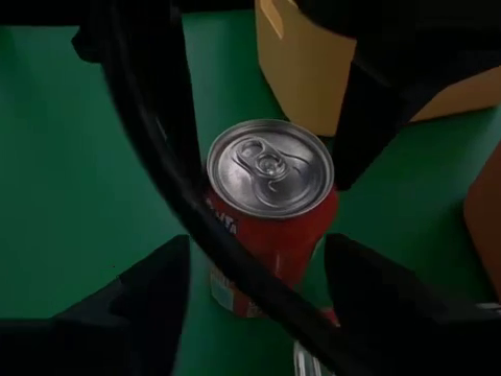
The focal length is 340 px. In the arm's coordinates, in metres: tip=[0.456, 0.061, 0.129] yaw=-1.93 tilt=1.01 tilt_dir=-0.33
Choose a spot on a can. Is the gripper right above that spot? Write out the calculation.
Can: at (271, 198)
Where the gripper would land: (244, 344)
Gap right in the picture: about 0.012 m
Gap up in the picture: about 0.029 m
Picture right, in the arm's axes = (cos(yaw), sin(yaw)) = (cos(-1.93), sin(-1.93)) = (-0.352, -0.936)
Picture up, in the arm's axes = (-sin(yaw), cos(yaw)) = (0.936, -0.352)
Move = gap right * picture right + gap up * picture up = 0.012 * (-0.352, -0.936) + 0.029 * (0.936, -0.352) = (0.023, -0.021) m
Goal = tip + move = (0.456, 0.061) + (0.023, -0.021) = (0.479, 0.040) m
Distance to move = sqrt(0.023^2 + (-0.021)^2) = 0.031 m
Lined up (within 0.02 m)? 0.031 >= 0.02, so no
